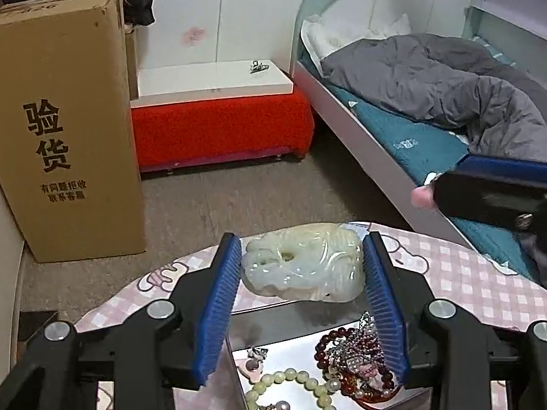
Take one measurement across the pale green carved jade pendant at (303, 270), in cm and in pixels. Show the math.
True size ≈ 2.6 cm
Opposite edges: (303, 224), (303, 300)
Size in the image = 300 − 224 = 76 px
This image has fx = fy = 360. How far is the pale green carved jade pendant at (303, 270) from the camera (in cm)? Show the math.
Distance from the camera = focal length × true size ÷ size in the image = 360 × 2.6 ÷ 76 = 12.3 cm
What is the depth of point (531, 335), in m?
0.062
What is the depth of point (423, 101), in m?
1.220
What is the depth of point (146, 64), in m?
1.475
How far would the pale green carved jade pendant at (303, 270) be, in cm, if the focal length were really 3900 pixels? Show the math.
Distance from the camera = focal length × true size ÷ size in the image = 3900 × 2.6 ÷ 76 = 133.4 cm
